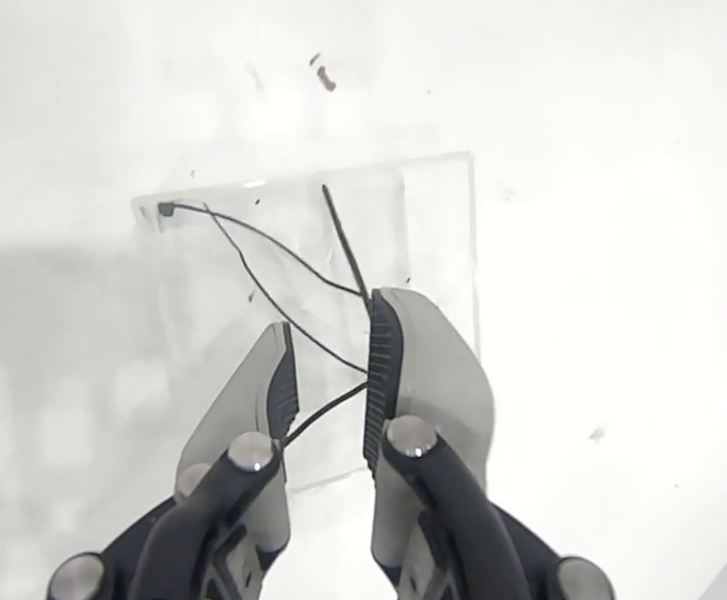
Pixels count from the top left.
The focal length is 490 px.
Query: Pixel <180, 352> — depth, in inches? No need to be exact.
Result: 6 in
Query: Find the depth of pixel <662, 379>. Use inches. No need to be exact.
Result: 10 in
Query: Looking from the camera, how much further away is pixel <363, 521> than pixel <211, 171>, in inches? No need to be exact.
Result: 2 in
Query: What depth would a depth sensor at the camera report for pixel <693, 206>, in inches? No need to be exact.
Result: 9 in
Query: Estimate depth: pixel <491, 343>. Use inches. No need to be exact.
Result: 8 in
